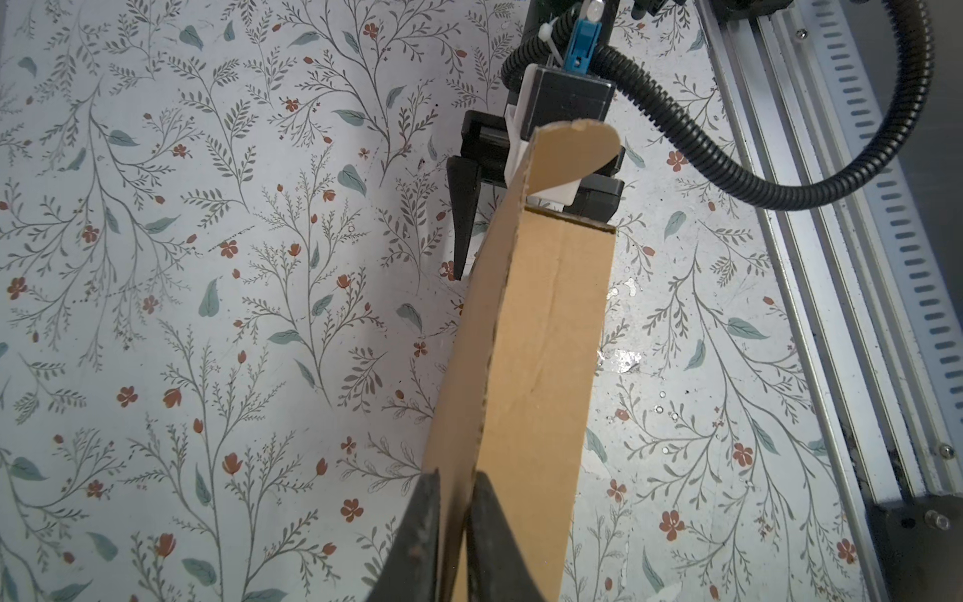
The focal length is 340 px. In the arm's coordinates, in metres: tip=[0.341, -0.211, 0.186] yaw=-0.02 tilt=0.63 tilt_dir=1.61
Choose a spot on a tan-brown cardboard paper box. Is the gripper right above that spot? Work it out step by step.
Tan-brown cardboard paper box: at (543, 295)
Where the gripper would land: (458, 488)
Error right in the image ≈ 0.034 m
Error up in the image ≈ 0.057 m
Image right, in the arm's axes = (cos(yaw), sin(yaw)) = (cos(-0.02), sin(-0.02)) = (1.000, -0.020)
Image up, in the arm's axes = (-sin(yaw), cos(yaw)) = (0.020, 1.000)
Move = error right × image right + error up × image up = 0.034 × (1.000, -0.020) + 0.057 × (0.020, 1.000) = (0.035, 0.056) m
Target = tip + move = (0.341, -0.211) + (0.035, 0.056) = (0.376, -0.155) m
Length of the move = √(0.035² + 0.056²) = 0.066 m
Lined up (within 0.02 m)? 0.066 ≥ 0.02, so no
